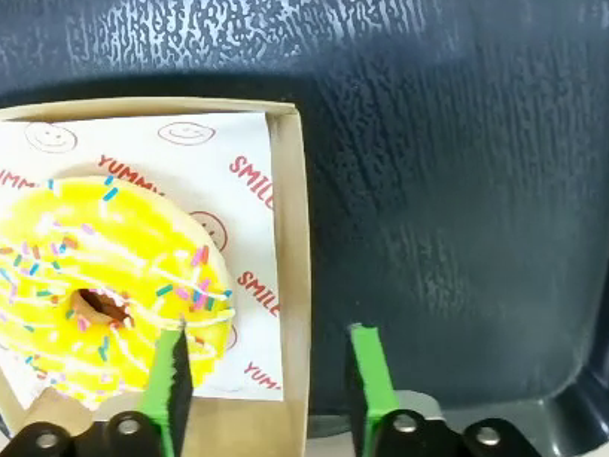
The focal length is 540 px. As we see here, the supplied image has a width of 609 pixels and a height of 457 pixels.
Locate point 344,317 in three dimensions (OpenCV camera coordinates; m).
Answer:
(0.016, 0.034, 0.205)

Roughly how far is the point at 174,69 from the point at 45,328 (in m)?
0.10

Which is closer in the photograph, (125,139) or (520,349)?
(125,139)

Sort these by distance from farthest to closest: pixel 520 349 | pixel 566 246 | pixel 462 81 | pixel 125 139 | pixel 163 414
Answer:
pixel 520 349 → pixel 566 246 → pixel 462 81 → pixel 125 139 → pixel 163 414

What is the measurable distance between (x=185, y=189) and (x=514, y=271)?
0.12 m

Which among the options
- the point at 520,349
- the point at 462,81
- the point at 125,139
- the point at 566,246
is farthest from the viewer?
the point at 520,349

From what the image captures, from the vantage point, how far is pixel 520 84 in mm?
165

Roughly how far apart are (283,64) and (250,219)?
0.165ft

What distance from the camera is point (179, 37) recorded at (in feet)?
0.53

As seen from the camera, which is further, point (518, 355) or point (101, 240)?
point (518, 355)

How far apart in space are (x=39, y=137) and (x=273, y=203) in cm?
7.3

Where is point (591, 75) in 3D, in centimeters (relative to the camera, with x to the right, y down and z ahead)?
(9.9, -5.1, 16.2)

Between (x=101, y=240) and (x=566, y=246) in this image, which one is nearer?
(x=101, y=240)

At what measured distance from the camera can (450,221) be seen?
18.7cm

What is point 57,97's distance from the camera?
0.561 feet

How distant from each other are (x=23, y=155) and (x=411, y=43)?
0.12 m

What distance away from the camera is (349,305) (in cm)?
20.3

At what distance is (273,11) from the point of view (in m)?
0.16

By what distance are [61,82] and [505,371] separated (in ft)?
0.69

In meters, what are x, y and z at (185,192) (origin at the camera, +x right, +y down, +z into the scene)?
(-0.035, -0.010, 0.154)

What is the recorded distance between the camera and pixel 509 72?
16.3 cm

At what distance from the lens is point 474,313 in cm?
20.3

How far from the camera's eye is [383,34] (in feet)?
0.52
